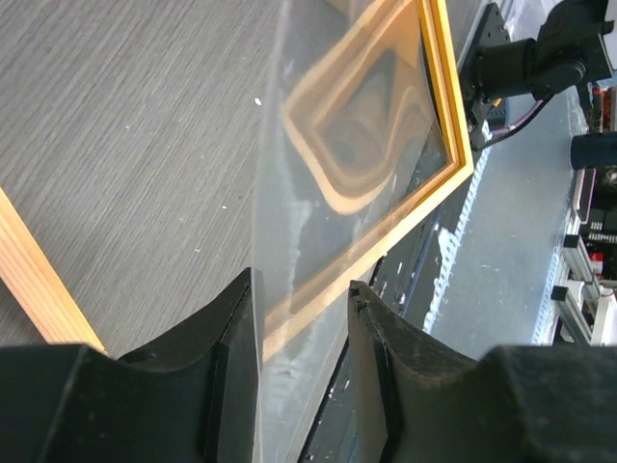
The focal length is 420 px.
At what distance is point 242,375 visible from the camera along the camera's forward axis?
0.087 meters

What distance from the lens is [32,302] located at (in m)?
0.204

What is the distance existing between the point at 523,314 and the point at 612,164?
0.349m

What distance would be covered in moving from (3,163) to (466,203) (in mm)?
470

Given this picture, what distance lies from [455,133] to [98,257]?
0.384 metres

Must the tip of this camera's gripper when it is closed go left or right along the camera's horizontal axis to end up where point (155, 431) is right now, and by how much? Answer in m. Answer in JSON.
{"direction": "left", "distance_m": 0.018}

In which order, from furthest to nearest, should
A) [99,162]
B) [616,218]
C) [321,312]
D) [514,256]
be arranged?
[616,218] → [514,256] → [321,312] → [99,162]

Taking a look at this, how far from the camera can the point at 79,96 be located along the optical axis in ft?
0.729

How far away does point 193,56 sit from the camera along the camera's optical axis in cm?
26.4

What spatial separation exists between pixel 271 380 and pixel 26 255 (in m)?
0.193

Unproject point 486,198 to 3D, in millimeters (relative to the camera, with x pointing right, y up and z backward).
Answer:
(242, 45, -560)

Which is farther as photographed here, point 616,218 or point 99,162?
point 616,218

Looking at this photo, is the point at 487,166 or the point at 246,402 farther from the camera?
the point at 487,166

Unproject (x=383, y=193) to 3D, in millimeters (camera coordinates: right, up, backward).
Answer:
(73, 37, -405)

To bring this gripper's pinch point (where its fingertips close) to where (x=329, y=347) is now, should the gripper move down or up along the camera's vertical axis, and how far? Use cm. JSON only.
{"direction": "down", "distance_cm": 8.4}

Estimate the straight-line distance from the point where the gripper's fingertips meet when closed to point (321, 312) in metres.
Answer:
0.214

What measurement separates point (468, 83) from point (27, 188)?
46.2 centimetres

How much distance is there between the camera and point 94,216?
23.1cm

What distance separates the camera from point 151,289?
0.838ft

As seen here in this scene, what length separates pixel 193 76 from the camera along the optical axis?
265 millimetres

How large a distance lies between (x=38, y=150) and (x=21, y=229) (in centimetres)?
4.1

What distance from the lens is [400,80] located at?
413mm

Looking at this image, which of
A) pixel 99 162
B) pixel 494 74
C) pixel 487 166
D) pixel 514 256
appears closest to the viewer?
pixel 99 162

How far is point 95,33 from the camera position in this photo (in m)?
0.226

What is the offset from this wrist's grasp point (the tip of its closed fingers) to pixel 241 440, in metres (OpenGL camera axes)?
(-0.014, -0.025, 0.062)

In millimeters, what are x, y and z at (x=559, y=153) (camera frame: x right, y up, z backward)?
(465, 143, -755)
